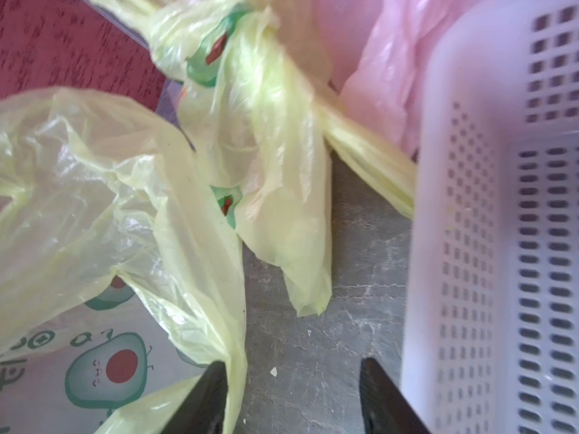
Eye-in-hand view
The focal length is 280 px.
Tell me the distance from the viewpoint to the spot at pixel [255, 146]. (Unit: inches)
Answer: 6.8
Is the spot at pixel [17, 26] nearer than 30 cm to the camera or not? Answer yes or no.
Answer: No
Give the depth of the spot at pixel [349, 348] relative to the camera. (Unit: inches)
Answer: 10.4
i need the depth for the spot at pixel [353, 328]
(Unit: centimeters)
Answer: 26.8
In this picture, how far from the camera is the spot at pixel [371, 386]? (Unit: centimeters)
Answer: 8.6
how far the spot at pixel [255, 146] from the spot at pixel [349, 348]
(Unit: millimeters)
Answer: 197
